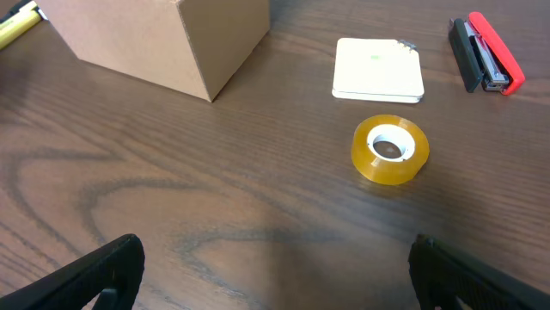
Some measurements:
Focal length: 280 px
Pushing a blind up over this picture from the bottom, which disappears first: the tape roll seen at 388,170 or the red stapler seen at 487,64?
the tape roll

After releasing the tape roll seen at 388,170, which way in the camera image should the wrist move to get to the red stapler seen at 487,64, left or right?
right

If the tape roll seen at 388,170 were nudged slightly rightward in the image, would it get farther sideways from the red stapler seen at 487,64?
no

